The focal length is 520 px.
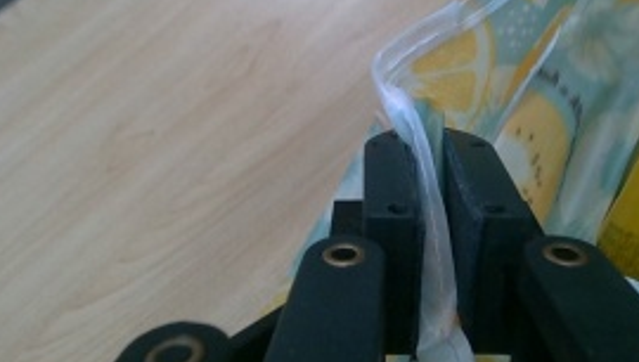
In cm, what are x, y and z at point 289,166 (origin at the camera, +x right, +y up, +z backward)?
(-1.4, 0.8, -26.4)

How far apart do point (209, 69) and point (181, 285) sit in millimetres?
128

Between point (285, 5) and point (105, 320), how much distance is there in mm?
201

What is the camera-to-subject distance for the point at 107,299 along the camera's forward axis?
0.847ft

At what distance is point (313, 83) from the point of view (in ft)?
0.933

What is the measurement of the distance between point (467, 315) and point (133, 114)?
0.879 feet

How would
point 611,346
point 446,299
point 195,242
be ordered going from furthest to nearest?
point 195,242 → point 446,299 → point 611,346

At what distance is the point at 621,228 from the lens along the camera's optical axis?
0.126 m

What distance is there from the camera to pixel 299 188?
0.258 meters

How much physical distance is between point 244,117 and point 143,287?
0.327 feet

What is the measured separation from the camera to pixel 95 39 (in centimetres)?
34.6

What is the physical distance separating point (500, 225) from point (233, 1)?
0.296m

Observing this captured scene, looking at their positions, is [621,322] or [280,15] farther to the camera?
[280,15]

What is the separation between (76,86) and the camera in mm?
329

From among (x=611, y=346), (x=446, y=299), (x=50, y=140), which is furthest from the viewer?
(x=50, y=140)

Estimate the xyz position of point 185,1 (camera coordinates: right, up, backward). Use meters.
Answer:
(-0.088, 0.119, -0.342)

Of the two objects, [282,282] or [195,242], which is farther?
[195,242]

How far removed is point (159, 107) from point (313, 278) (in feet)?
0.850

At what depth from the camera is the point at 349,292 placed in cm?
6.5

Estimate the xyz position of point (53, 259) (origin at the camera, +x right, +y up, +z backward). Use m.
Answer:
(-0.133, -0.039, -0.277)

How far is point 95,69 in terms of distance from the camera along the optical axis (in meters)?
0.332

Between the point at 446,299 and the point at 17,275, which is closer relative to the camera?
the point at 446,299

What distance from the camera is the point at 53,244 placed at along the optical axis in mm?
281
